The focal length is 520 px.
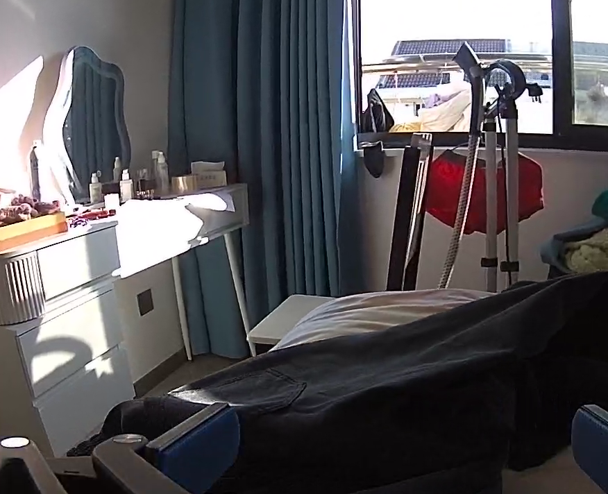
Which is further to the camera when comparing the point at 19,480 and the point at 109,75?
the point at 109,75

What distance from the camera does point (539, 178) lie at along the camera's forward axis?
1.498m

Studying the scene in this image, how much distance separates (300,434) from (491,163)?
1.268 metres

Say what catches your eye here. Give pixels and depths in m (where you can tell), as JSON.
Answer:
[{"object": "cluttered dressing bench", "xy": [193, 218], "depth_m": 1.734}, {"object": "black trousers", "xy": [402, 399], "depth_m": 0.422}, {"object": "bright window", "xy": [499, 10]}, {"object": "garment steamer", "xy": [492, 170]}]

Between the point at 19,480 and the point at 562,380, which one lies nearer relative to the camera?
the point at 19,480

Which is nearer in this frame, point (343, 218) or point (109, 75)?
point (109, 75)

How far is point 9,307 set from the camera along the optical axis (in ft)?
3.358

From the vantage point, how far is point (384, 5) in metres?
2.078

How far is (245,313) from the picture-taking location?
214.5 cm

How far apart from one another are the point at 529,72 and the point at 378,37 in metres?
0.663

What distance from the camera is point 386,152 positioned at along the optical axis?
79.43 inches

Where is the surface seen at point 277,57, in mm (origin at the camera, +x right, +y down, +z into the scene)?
(-128, -765, 2009)

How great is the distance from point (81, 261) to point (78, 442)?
17.53 inches

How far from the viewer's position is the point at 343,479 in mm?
363

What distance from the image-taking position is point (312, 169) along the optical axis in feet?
6.609

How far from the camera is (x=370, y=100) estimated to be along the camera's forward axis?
2122 mm

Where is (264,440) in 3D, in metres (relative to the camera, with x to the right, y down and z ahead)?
(-0.036, 0.157, 0.405)

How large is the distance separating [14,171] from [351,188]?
125.2 centimetres
